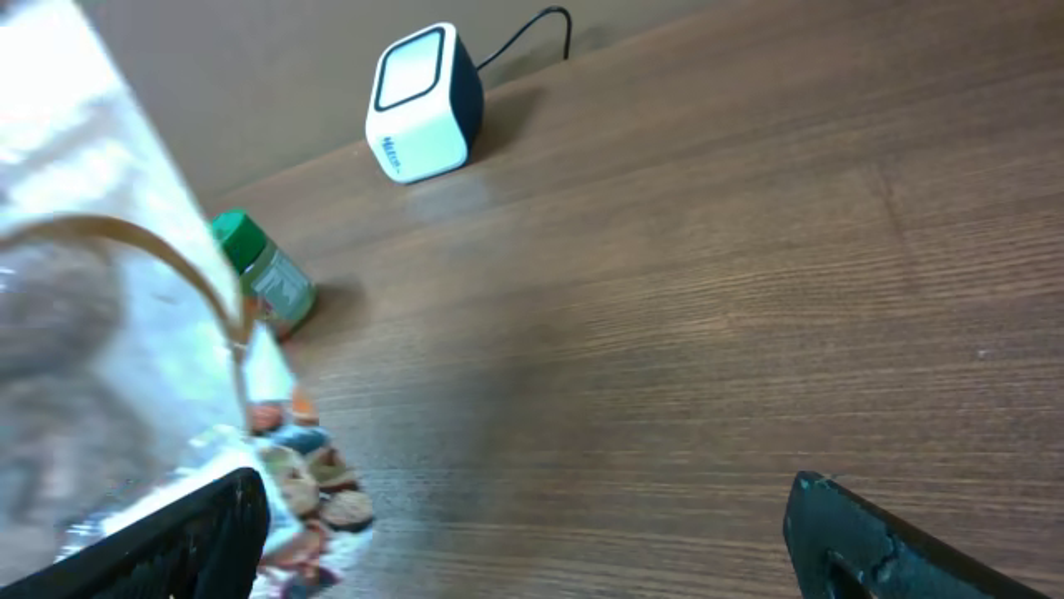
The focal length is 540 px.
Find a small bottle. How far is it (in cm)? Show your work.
Location: (263, 273)
Edges: (213, 218), (304, 318)
Size in the image = √((304 − 213)² + (318 − 218)²) = 135 px
True size ≈ 9.6 cm
Distance from the camera = focal length × true size ÷ size in the image = 540 × 9.6 ÷ 135 = 38.4 cm
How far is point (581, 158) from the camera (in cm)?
39.9
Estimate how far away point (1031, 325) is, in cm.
19.0
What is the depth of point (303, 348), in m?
0.387
